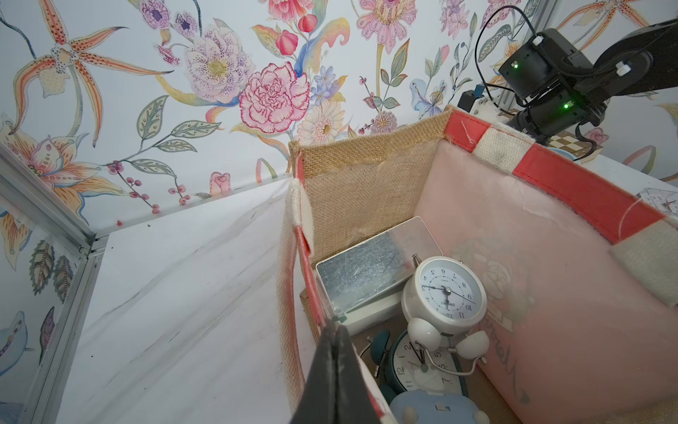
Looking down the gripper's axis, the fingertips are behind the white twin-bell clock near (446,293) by 11.0 cm.
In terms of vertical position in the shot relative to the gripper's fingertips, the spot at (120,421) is further down.
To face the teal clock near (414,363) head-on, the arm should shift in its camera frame down.
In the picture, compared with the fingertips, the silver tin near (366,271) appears higher.
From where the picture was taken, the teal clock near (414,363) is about 23.4 cm away.
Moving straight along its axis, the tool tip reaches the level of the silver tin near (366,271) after 15.7 cm.
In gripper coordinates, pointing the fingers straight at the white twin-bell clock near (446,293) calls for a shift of 10.8 cm to the right and 8.9 cm down.
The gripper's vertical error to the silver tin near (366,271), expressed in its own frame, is 10.4 cm down.
